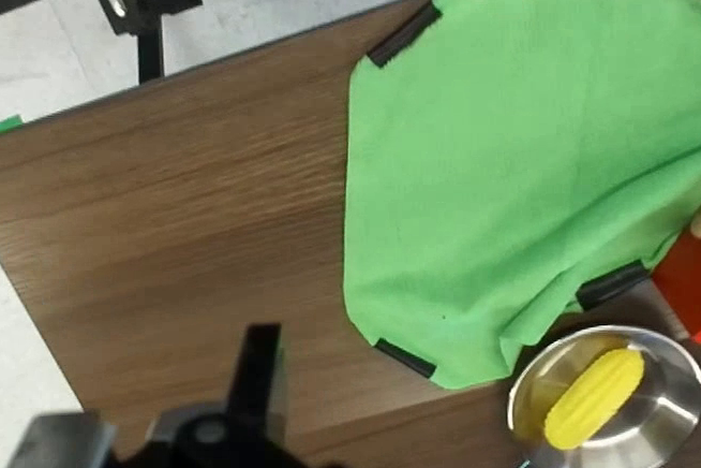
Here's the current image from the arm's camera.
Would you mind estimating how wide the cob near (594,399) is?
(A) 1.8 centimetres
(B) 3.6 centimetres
B
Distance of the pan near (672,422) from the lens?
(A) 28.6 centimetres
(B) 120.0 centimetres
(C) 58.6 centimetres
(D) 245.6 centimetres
C
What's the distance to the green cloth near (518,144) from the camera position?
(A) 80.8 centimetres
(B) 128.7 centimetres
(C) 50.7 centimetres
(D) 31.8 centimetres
C
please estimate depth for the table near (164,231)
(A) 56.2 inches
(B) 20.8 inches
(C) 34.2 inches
B
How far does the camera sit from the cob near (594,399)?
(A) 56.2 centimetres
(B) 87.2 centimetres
A
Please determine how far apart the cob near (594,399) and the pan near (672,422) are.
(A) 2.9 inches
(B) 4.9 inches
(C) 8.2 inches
A
